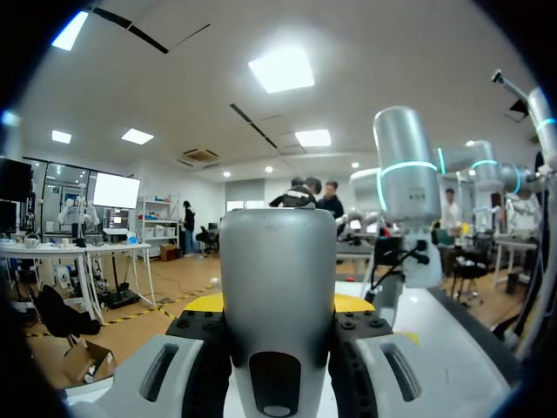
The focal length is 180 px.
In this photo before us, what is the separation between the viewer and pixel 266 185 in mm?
5508

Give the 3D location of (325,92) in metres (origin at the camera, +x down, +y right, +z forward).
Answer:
(-1.577, 0.555, 1.954)

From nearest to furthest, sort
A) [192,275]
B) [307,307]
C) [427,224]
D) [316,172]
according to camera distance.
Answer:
[307,307] → [427,224] → [192,275] → [316,172]

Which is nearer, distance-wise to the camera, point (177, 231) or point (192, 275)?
point (192, 275)

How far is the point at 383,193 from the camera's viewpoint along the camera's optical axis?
0.835ft

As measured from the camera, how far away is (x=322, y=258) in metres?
0.072

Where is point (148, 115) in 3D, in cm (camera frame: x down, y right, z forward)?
(-158.6, -213.9, 202.7)

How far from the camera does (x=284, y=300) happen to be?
6.6 cm

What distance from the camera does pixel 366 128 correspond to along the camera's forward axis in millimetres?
2712

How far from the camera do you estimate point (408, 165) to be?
0.207 meters

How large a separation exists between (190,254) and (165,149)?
2.844 metres

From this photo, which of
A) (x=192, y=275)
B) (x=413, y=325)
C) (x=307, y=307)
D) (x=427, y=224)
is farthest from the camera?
(x=192, y=275)

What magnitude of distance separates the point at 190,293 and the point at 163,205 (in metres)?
3.125

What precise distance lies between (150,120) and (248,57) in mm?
2024

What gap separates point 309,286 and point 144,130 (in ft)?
12.466

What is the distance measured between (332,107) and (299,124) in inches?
27.74

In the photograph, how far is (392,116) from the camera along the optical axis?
0.224 m

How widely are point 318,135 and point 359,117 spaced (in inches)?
36.41

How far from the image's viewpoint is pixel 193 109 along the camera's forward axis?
2167 millimetres

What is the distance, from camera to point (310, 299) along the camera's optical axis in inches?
2.67

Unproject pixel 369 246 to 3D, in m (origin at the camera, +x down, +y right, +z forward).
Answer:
(0.363, 0.987, 1.922)

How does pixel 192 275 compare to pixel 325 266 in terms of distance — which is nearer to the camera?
pixel 325 266

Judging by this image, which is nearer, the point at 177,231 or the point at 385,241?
the point at 385,241
